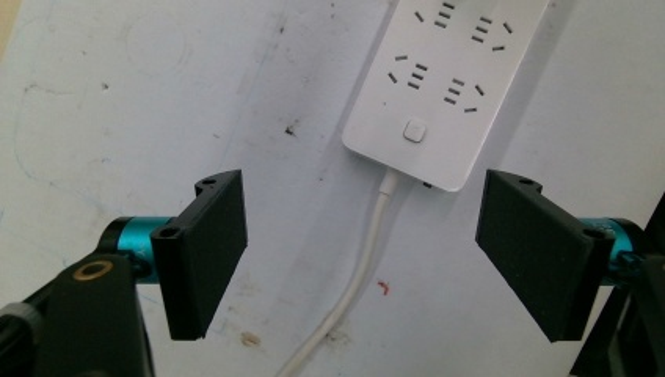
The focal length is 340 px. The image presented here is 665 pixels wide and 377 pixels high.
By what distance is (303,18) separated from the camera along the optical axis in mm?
253

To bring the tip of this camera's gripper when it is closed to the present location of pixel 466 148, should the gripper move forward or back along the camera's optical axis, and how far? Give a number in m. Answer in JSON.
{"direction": "forward", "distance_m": 0.105}

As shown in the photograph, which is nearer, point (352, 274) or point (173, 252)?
point (173, 252)

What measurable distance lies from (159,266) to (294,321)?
0.682 feet

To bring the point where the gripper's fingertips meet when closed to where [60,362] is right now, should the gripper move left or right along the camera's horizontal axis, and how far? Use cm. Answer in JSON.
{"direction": "left", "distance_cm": 4.7}

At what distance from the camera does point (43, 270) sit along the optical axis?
28.1cm

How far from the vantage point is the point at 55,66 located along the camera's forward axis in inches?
10.79

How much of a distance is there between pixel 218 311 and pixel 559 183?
27.2 cm

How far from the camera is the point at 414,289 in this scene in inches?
9.97

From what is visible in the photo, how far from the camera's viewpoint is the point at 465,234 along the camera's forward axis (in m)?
0.248

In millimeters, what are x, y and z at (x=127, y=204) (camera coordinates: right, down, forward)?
(-165, 13, 272)

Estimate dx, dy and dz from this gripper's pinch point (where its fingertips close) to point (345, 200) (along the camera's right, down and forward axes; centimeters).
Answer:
(0.0, 0.1, 14.2)

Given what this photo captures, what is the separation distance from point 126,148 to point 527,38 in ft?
0.984

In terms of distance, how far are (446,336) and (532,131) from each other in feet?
0.532

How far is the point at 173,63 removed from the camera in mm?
264

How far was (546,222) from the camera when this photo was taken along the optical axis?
8.0 centimetres

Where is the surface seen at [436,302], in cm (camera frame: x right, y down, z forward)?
(7.7, 8.4, 25.2)

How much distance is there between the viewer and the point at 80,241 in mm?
277

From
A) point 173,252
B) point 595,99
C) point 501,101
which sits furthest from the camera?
point 595,99

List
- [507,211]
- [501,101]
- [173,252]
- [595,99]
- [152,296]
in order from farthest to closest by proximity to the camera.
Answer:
[152,296], [595,99], [501,101], [507,211], [173,252]

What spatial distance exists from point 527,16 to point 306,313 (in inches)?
9.97

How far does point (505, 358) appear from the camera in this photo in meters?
0.249

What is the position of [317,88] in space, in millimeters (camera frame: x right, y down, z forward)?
(-11, -74, 254)

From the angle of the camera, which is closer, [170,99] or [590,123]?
[590,123]

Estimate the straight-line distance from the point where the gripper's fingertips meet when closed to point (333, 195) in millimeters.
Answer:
143

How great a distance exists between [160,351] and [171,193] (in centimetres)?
12.8

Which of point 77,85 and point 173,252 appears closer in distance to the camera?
point 173,252
